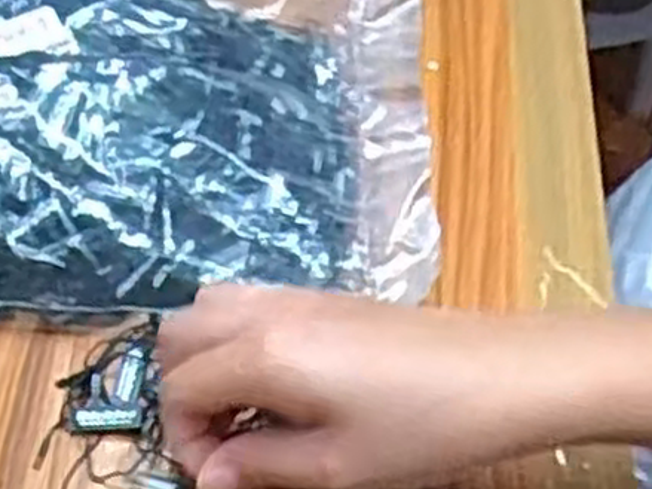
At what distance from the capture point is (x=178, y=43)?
0.46 m

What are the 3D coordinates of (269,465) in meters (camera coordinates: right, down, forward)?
(-0.018, 0.071, 0.348)

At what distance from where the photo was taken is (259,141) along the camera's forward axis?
17.99 inches

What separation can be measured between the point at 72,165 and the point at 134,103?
0.120ft

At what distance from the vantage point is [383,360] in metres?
0.33

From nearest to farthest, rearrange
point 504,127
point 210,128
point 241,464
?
point 241,464 < point 210,128 < point 504,127

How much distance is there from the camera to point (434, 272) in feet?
1.46

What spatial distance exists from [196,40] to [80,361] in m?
0.14

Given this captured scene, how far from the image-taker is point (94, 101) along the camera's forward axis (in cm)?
43.6

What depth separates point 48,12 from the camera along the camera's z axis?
1.482 feet

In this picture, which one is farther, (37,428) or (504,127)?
(504,127)

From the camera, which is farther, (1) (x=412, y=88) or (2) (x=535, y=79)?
(2) (x=535, y=79)

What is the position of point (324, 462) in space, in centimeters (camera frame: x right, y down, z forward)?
(0.0, 6.7, 33.4)

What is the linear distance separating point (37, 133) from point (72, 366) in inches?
3.63

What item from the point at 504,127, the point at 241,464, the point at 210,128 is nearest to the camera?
the point at 241,464

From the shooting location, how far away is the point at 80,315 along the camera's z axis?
1.384ft

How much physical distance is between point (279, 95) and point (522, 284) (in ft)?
0.42

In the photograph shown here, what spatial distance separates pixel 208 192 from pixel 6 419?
11.8 centimetres

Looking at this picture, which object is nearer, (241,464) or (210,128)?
(241,464)

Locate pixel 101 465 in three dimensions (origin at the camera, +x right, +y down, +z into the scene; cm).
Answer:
(-8.2, 8.1, 39.1)

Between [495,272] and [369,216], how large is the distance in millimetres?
57

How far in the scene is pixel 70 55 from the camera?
0.44 metres

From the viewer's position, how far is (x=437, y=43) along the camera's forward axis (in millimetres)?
554
